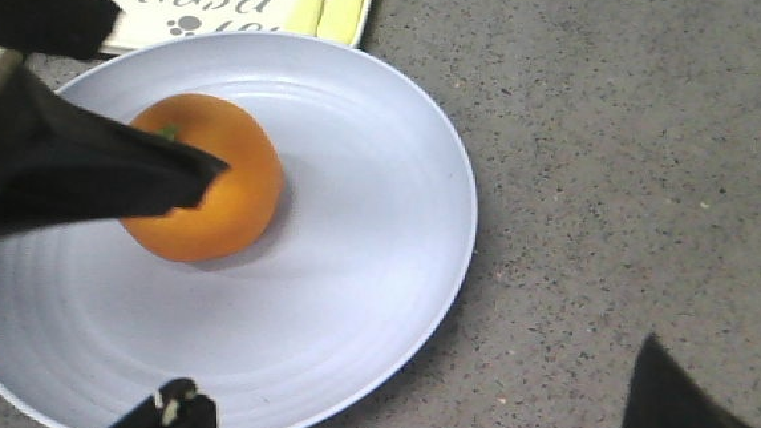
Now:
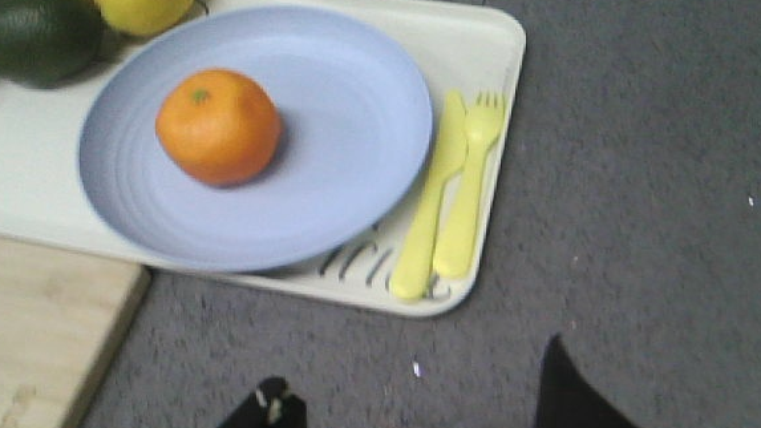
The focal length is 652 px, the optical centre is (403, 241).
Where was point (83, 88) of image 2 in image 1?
out of view
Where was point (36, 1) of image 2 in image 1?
out of view
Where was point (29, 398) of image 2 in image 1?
out of view
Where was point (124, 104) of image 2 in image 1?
out of view
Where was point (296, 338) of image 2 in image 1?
hidden
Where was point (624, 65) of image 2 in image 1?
out of view
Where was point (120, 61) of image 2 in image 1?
out of view
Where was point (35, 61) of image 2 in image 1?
out of view
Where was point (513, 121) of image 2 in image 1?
out of view
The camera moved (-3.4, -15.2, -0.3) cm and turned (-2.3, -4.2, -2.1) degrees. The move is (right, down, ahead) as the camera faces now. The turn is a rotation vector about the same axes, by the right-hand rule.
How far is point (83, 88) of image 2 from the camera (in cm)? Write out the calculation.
Match in image 1: out of view, so can't triangulate
Depth ≈ 48.7 cm
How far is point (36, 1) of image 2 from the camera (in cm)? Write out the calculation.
Match in image 1: out of view, so can't triangulate
Depth ≈ 44.3 cm
